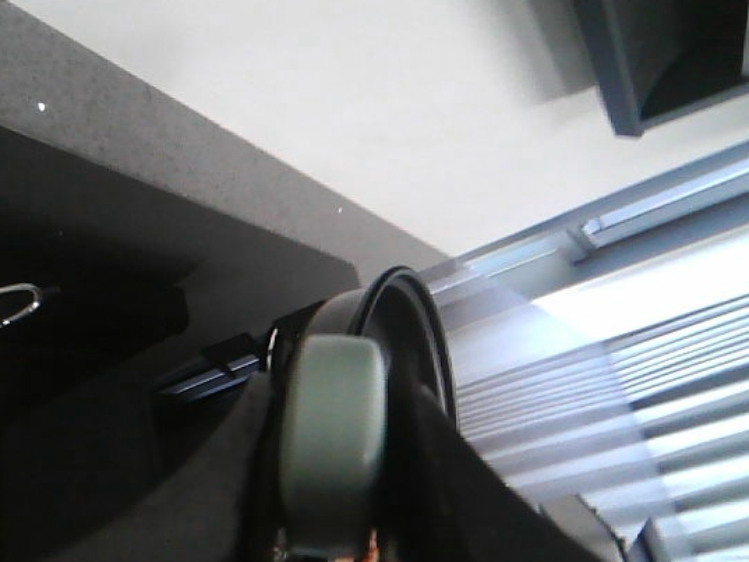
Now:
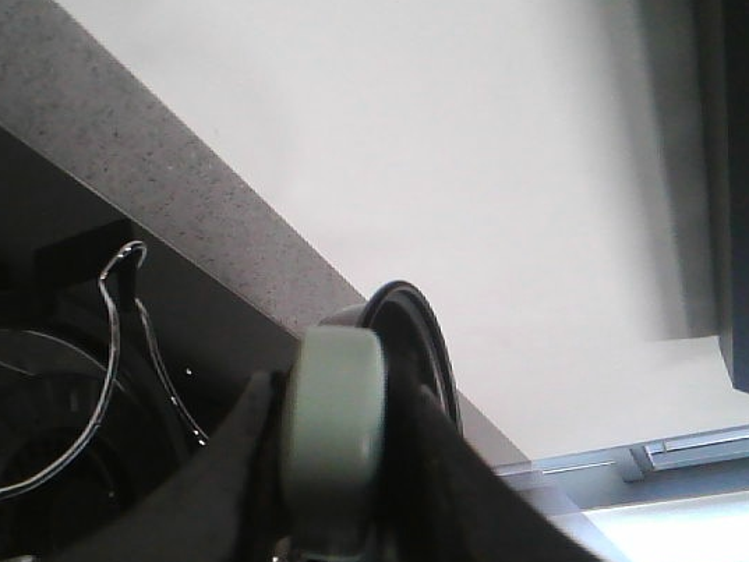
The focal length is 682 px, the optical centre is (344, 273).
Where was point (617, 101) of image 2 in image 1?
out of view
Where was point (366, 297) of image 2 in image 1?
[210, 118]
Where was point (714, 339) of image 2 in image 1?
[592, 91]
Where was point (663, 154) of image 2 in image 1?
out of view
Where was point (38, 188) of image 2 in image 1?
out of view
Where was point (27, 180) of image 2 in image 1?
out of view
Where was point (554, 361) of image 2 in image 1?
[439, 151]
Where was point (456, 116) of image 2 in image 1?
out of view
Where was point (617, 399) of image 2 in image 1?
[516, 178]
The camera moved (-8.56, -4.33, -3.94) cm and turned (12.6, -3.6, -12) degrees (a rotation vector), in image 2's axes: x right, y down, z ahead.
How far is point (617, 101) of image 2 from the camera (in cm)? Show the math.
Same point in image 1: out of view, so can't triangulate
Estimated depth ≈ 44.7 cm
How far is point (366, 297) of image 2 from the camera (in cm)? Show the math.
Same point in image 1: (210, 118)
Lens distortion: small
Corrected for the turn = (210, 118) rotated by (-12.6, 3.6, 12) degrees = (275, 251)
Shift in x = 275 - 366 = -91 px
Pixels from centre = 275 - 344 = -69 px
Depth = (focal length * move right - pixels from centre * move ahead) / shift = (682 * (-8.56) - (-69) * (-3.94)) / (-91) = (-5837.92 - 271.86) / (-91) = -6109.78 / (-91) = 67.1 cm
